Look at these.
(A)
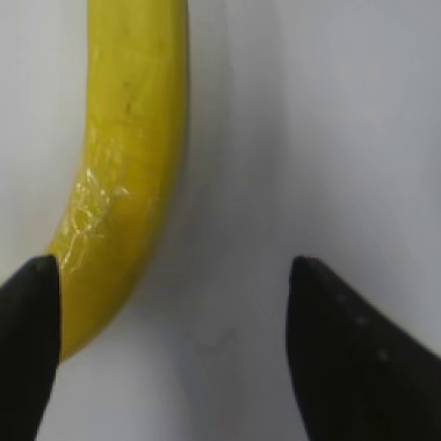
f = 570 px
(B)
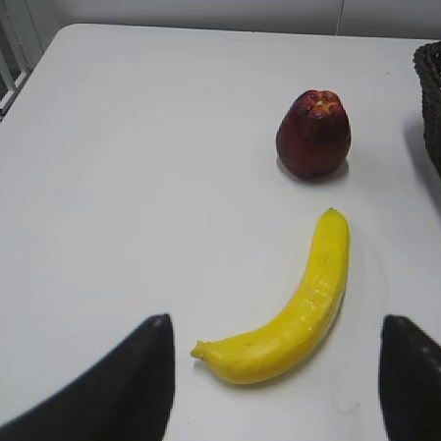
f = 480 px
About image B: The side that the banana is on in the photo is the right.
